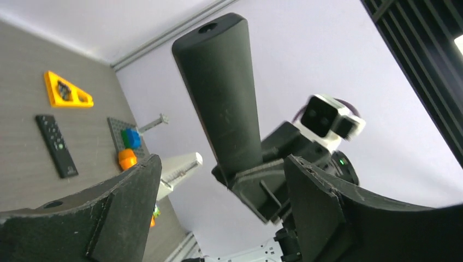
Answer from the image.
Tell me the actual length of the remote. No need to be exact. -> My estimate is 0.15 m.
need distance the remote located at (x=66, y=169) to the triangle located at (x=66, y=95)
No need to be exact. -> They're about 0.20 m apart.
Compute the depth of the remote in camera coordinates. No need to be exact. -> Estimated at 0.51 m.
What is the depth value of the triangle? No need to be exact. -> Estimated at 0.60 m.
